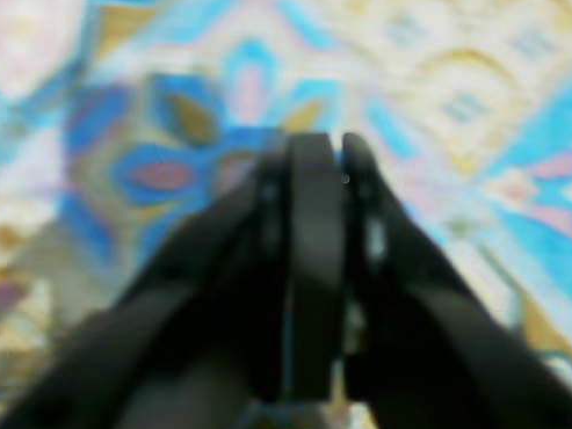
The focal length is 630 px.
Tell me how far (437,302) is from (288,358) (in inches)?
1.21

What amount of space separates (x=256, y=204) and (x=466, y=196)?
0.098 meters

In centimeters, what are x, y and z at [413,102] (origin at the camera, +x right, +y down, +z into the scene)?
(3.7, -3.2, 18.0)

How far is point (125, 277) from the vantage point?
6.76 inches

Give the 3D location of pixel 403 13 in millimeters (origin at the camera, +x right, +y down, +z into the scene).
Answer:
(34, -58, 181)

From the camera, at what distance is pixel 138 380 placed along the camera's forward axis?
0.069 metres

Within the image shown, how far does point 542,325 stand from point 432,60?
0.271 ft

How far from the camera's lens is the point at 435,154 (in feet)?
0.587

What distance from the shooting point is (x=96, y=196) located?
0.173 metres

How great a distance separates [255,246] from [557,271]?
0.389 ft

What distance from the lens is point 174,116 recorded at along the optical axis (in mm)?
176

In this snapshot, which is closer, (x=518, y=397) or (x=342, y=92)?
(x=518, y=397)

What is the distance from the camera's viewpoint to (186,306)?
80 mm

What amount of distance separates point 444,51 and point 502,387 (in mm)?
135

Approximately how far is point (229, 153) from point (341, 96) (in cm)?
3.6

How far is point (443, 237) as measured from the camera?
177 mm

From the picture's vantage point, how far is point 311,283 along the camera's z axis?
0.095m

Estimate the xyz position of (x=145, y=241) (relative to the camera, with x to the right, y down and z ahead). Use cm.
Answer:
(-3.8, 0.7, 17.3)

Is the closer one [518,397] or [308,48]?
[518,397]

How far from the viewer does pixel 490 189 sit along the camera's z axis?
0.587 feet

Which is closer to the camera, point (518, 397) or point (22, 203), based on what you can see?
point (518, 397)
